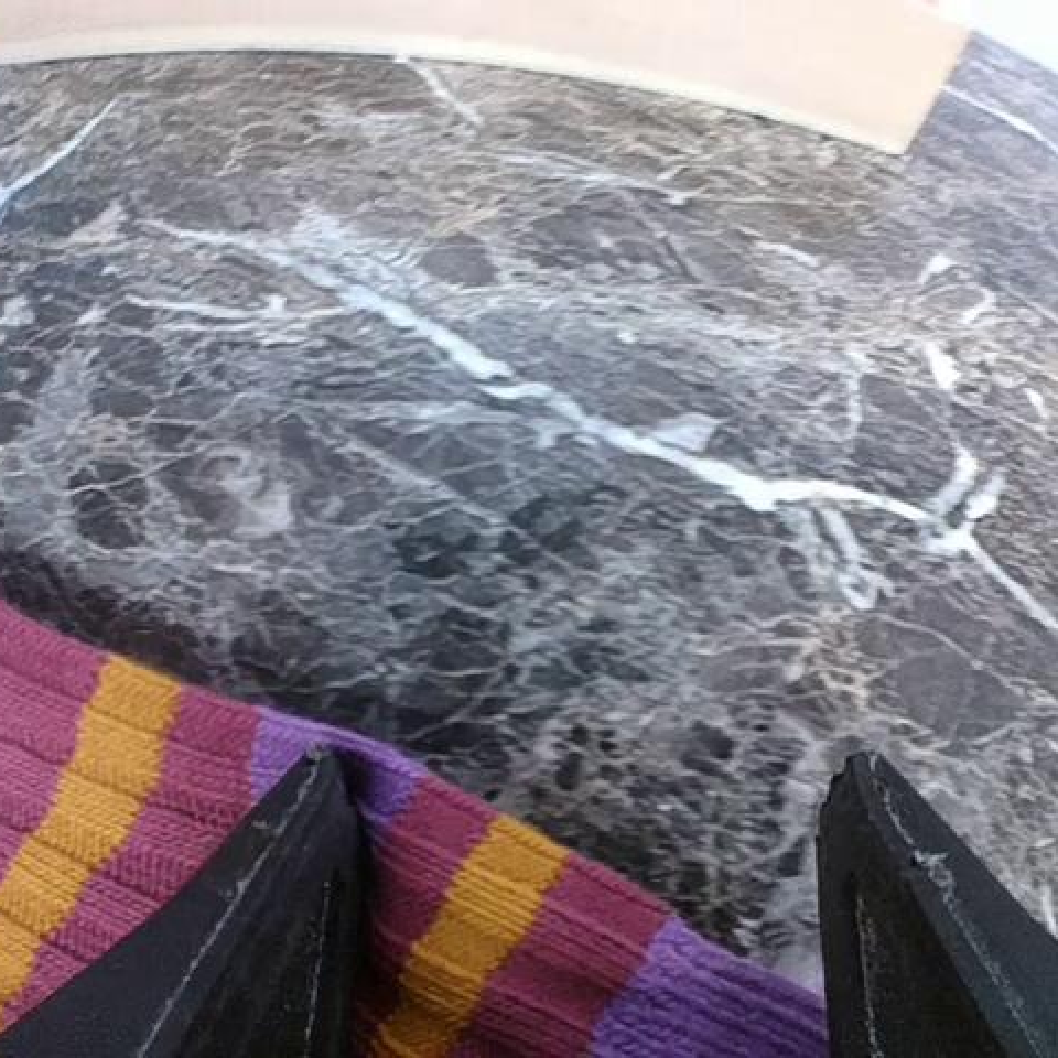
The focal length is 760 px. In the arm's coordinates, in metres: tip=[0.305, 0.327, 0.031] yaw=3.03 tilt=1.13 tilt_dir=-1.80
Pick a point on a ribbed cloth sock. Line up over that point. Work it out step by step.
Ribbed cloth sock: pixel (71, 781)
Going straight down, the gripper lands at: (551, 824)
Error right in the image ≈ -0.068 m
Error up in the image ≈ -0.004 m
Image right, in the arm's axes = (cos(yaw), sin(yaw)) = (cos(3.03), sin(3.03)) = (-0.994, 0.111)
Image up, in the arm's axes = (-sin(yaw), cos(yaw)) = (-0.111, -0.994)
Move = error right × image right + error up × image up = -0.068 × (-0.994, 0.111) + (-0.004) × (-0.111, -0.994) = (0.068, -0.004) m
Target = tip + move = (0.305, 0.327) + (0.068, -0.004) = (0.373, 0.323) m
Distance to move = √(0.068² + (-0.004)²) = 0.068 m
Already lined up (within 0.02 m)? 0.068 ≥ 0.02, so no
